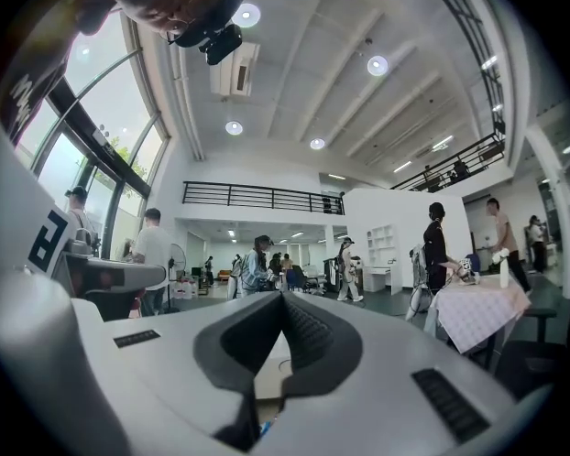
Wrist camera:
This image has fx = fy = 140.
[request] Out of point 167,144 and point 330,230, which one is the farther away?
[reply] Point 330,230
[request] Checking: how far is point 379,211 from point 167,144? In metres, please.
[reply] 6.37 meters
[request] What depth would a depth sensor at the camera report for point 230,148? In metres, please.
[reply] 4.48 meters
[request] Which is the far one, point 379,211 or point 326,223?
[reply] Point 326,223
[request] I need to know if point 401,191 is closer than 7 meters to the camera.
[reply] Yes
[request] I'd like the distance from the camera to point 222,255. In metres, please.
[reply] 6.44 meters
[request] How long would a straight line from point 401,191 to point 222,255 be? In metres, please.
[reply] 7.51 meters
